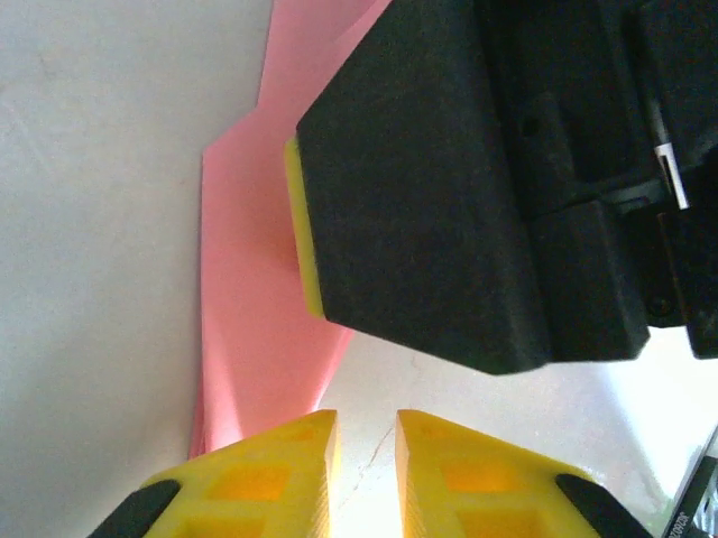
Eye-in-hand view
camera range to the spot at (x=206, y=464) = 68 mm.
the spot at (x=214, y=179) or the spot at (x=620, y=416) in front = The spot at (x=214, y=179).
camera depth of the spot at (x=307, y=155) = 79 mm.
depth reading for the spot at (x=287, y=360) = 118 mm.
the spot at (x=240, y=371) distance to camera = 110 mm.
lens-to-spot at (x=244, y=485) distance = 72 mm.
true distance the spot at (x=206, y=464) to the spot at (x=307, y=155) = 54 mm.
